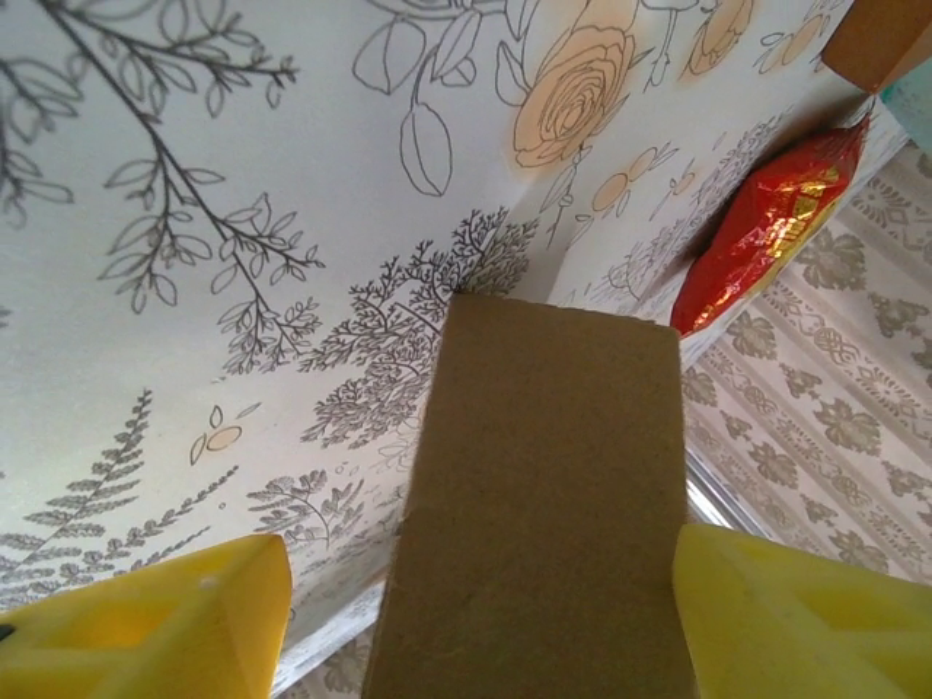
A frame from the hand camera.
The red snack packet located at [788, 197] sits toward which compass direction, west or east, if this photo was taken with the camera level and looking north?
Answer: east
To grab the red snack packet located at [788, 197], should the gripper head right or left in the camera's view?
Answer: right
